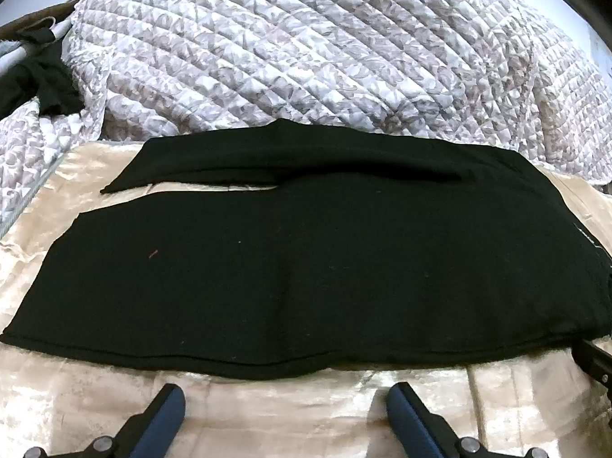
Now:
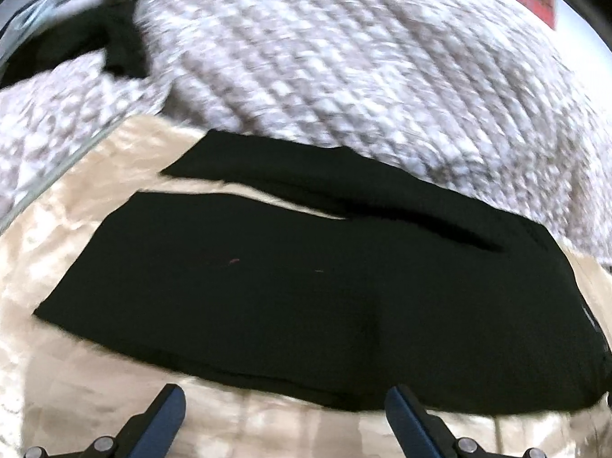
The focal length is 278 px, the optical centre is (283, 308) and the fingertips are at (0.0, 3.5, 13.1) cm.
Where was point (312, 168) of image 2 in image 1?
[239, 148]
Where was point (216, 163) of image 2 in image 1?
[152, 168]
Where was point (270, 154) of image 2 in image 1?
[205, 145]
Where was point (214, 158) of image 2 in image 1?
[151, 164]
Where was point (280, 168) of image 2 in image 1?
[212, 156]
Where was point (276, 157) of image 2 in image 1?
[210, 146]
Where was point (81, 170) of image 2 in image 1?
[33, 209]
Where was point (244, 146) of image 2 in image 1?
[180, 145]
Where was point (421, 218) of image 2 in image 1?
[363, 166]
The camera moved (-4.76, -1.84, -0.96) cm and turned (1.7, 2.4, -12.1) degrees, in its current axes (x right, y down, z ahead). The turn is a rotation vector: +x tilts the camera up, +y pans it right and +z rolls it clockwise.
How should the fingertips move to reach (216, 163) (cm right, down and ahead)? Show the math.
Same point in image 1: (152, 168)
Lens distortion: too large to triangulate
Depth ≈ 24.1 cm
Right of the camera ≈ -6.6 cm
Down from the camera ≈ -14.2 cm
From the fingertips = (right, down, depth) - fingertips = (-6.6, -14.2, 24.1) - (0.0, 3.5, 13.1) = (-6.6, -17.7, 11.0) cm
Is that point where the fingertips would close? no
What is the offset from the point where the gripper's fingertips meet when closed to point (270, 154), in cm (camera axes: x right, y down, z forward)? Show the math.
Same point in image 1: (205, 145)
Lens distortion: too large to triangulate
Depth ≈ 26.7 cm
Right of the camera ≈ -1.4 cm
Down from the camera ≈ -16.6 cm
From the fingertips = (right, down, depth) - fingertips = (-1.4, -16.6, 26.7) - (0.0, 3.5, 13.1) = (-1.4, -20.1, 13.6) cm
Is that point where the fingertips would close? no
